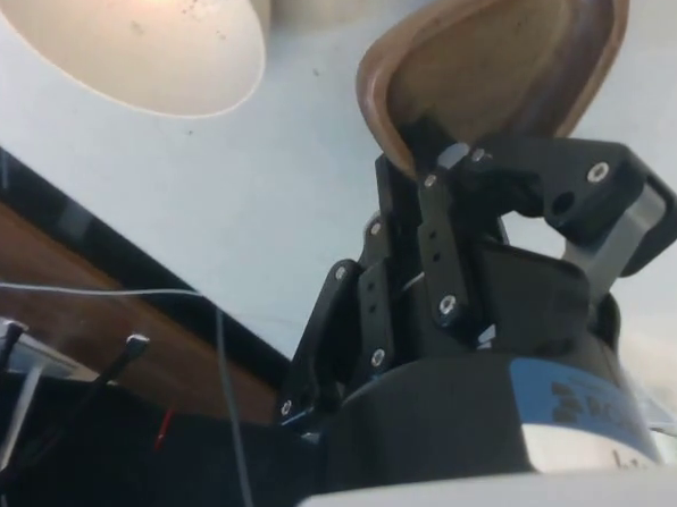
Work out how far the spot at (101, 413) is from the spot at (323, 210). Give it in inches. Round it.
42in

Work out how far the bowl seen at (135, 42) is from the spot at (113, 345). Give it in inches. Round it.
32in

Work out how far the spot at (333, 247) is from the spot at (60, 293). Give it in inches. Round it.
20in

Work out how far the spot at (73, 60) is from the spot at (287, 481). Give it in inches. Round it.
41in

